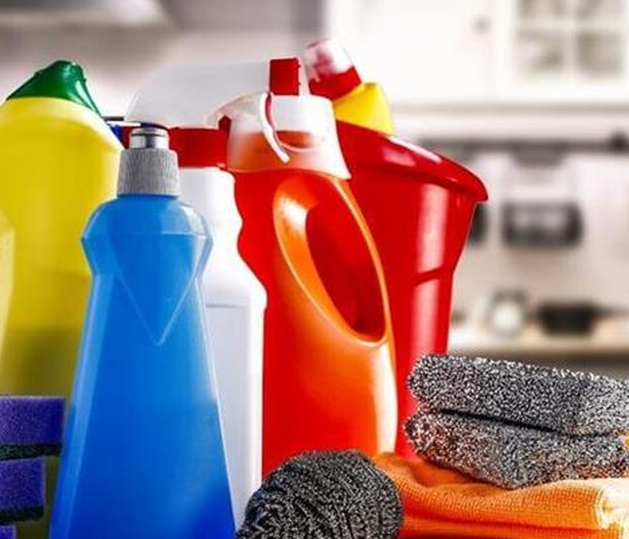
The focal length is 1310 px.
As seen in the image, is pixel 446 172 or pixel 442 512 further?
pixel 446 172

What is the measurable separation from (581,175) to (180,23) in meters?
1.08

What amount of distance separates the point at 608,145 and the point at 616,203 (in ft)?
0.55

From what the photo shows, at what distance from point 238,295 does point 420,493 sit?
14 centimetres

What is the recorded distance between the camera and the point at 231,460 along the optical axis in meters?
0.71

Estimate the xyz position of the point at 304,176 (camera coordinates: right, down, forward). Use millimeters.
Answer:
(-6, -56, 793)

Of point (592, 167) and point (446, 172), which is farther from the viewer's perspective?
point (592, 167)

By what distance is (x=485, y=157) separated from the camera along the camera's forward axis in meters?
3.34

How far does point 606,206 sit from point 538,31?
0.50 m

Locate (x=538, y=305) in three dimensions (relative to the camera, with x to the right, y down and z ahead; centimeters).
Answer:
(56, 9, 328)

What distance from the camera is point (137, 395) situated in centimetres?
62

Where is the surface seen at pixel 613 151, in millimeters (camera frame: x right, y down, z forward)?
(755, -298, 3323)

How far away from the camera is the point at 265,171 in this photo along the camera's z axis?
0.78 meters

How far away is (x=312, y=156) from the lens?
80cm

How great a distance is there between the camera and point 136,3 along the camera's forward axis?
3136 millimetres

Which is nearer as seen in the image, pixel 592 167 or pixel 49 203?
pixel 49 203

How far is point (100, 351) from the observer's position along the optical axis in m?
0.62

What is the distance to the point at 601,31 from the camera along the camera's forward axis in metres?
3.18

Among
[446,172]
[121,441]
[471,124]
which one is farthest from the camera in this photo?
[471,124]

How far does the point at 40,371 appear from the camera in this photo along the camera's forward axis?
70 cm

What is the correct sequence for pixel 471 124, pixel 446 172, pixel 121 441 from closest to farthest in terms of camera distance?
pixel 121 441 < pixel 446 172 < pixel 471 124

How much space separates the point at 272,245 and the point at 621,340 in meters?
2.06

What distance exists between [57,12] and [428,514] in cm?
265
